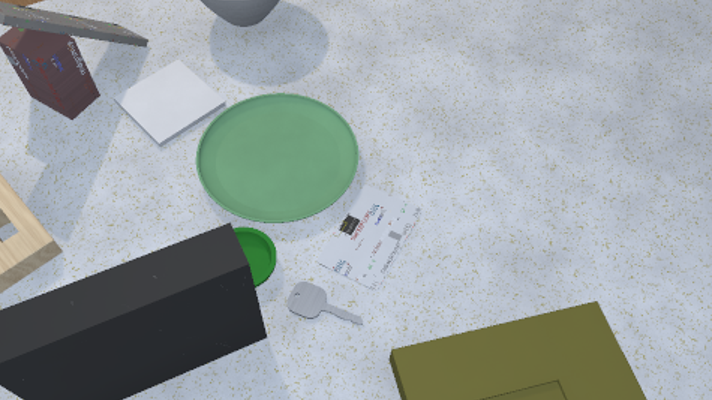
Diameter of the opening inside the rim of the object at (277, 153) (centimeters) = 14
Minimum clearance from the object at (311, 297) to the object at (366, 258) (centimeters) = 2
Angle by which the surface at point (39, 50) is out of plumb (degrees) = 90
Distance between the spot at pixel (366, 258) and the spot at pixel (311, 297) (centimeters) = 6
